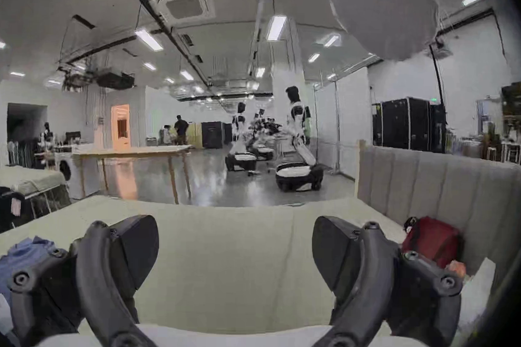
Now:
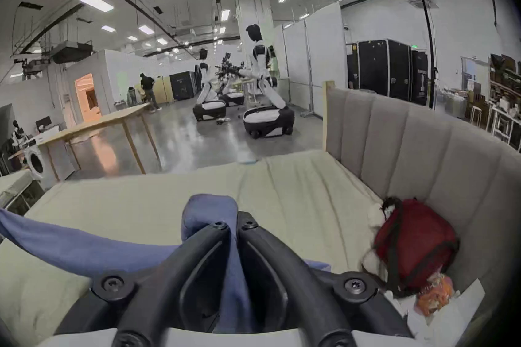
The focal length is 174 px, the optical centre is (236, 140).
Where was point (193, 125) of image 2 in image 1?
[222, 174]
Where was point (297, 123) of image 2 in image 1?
[325, 180]
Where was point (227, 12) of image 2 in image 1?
[263, 69]
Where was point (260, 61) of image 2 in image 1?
[298, 120]
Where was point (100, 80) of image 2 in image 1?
[135, 113]
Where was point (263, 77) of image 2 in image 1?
[299, 135]
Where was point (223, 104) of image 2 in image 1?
[254, 157]
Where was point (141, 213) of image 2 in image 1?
[205, 235]
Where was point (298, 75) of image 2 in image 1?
[326, 134]
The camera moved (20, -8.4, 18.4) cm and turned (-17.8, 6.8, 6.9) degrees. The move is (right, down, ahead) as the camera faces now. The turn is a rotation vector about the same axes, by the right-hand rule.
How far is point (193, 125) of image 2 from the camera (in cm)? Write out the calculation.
Match in image 1: (222, 174)
Lens distortion: small
With the camera's turn undone = (222, 174) rotated by (17.8, -6.8, -6.9) degrees = (202, 122)
Shift in x = 202 − 193 = 9 px, too small to triangulate
Depth ≈ 366.2 cm
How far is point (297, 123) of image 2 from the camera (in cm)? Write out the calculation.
Match in image 1: (325, 180)
Lens distortion: too large to triangulate
Depth ≈ 274.4 cm
